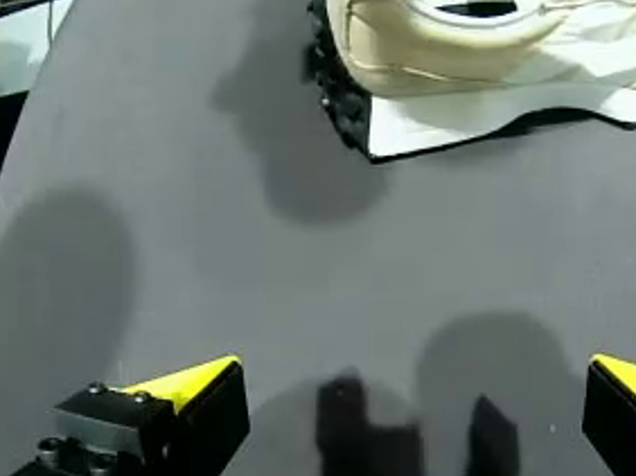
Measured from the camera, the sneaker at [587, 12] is 164 mm away.
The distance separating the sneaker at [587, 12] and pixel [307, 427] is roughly 225 mm.
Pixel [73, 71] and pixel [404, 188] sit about 270 mm from each other.
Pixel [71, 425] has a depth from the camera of 73 mm.
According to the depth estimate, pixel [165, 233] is 258 mm from the camera.
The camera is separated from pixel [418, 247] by 231 mm.
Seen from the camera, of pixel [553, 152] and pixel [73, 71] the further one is pixel [73, 71].
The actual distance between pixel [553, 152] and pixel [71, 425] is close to 249 mm.
